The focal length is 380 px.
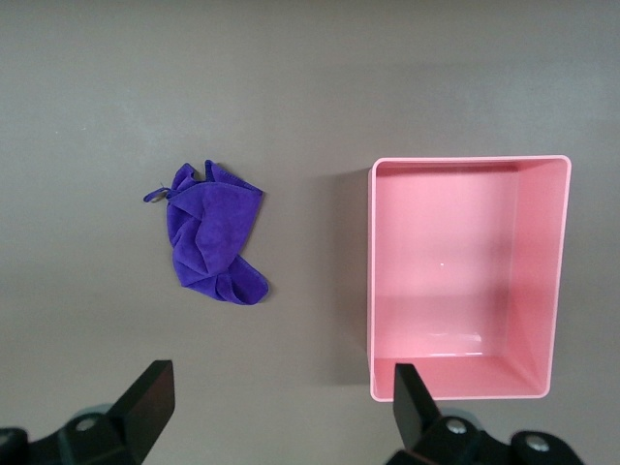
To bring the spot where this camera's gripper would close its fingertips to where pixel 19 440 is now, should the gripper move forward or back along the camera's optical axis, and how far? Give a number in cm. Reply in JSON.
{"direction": "back", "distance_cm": 6.4}

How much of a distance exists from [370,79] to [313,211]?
20.4cm

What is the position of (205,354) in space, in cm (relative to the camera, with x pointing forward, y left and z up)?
(59.7, 17.0, -19.2)

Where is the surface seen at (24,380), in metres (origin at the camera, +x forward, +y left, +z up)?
(0.605, 0.469, -0.238)

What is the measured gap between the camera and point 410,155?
545 millimetres

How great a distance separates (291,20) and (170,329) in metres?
0.49

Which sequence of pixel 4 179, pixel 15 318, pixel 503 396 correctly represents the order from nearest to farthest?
1. pixel 503 396
2. pixel 4 179
3. pixel 15 318

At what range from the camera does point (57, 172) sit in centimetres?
55.0

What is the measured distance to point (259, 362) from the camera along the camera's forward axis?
1.966 ft

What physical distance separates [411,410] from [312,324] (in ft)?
1.56

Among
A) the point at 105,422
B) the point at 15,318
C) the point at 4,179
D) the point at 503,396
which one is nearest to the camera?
the point at 105,422

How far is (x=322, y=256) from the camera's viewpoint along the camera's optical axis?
57.0cm

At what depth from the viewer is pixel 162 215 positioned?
1.842 ft

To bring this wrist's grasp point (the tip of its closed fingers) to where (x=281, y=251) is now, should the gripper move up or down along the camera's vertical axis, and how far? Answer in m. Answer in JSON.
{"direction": "up", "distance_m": 0.033}

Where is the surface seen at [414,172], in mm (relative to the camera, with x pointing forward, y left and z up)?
(548, -149, 89)

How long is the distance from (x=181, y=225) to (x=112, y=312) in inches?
7.35

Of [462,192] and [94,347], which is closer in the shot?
[462,192]

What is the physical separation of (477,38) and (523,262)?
32.6cm

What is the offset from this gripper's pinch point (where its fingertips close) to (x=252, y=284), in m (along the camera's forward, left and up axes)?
(0.402, 0.080, -0.016)

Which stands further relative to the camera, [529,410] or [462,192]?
[529,410]

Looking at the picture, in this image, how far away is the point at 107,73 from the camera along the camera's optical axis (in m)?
0.53

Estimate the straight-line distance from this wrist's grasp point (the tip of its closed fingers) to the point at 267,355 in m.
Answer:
0.46

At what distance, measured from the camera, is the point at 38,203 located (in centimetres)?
55.8

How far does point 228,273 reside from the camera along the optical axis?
56.1cm

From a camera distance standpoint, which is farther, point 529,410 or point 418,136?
point 529,410

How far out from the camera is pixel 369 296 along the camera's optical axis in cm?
54.7

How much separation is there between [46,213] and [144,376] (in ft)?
1.81
